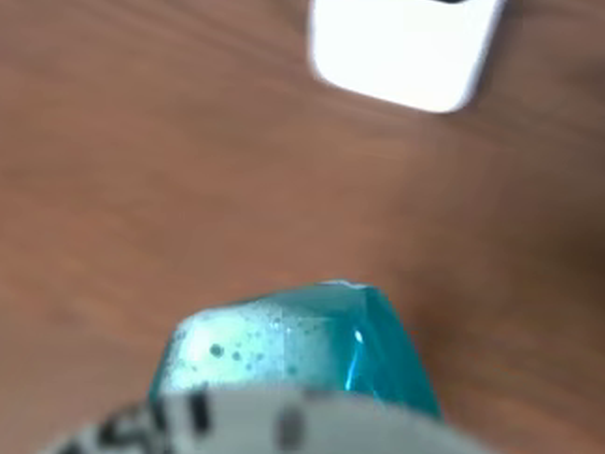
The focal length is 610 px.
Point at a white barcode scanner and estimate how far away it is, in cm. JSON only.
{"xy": [402, 25], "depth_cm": 29.6}
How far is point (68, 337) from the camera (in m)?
0.340
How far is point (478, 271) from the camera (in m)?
0.325
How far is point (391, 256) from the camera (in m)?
0.333
